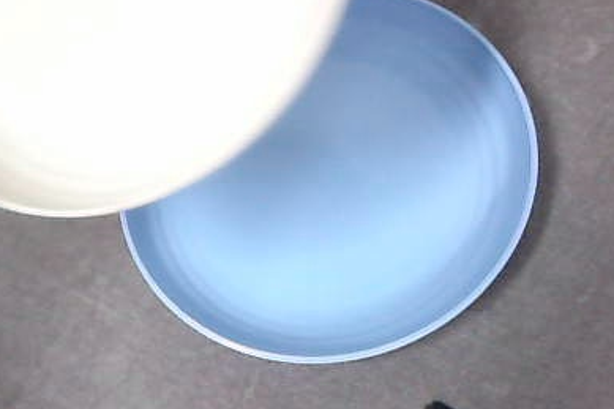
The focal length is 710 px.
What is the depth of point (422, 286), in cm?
32.9
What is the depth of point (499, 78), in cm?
33.7
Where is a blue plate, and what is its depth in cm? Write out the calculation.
Position in the image: (373, 212)
Edge pixels: (215, 338), (500, 58)
Apparent size = √((500 - 215)² + (338 - 58)²) = 400 px
Physical size ≈ 18.9 cm
Depth = focal length · physical size / apparent size = 710 · 18.9 / 400 = 33.5 cm
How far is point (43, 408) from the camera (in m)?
0.363
